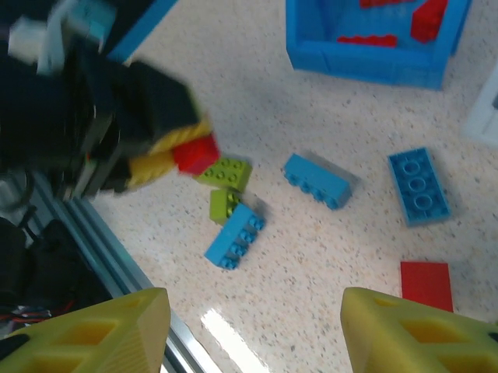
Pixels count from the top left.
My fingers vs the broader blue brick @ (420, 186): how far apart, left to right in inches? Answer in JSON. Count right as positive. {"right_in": 5.6}
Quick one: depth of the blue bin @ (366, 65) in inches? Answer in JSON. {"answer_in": 11.5}
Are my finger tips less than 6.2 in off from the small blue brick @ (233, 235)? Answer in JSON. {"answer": false}
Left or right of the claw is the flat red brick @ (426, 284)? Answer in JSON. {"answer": "right"}
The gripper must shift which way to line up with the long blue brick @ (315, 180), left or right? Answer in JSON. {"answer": "right"}
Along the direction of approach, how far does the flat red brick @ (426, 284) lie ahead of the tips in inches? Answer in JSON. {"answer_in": 3.9}
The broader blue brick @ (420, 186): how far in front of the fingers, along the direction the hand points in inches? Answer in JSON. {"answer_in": 6.4}
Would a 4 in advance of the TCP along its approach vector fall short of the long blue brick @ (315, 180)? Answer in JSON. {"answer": true}
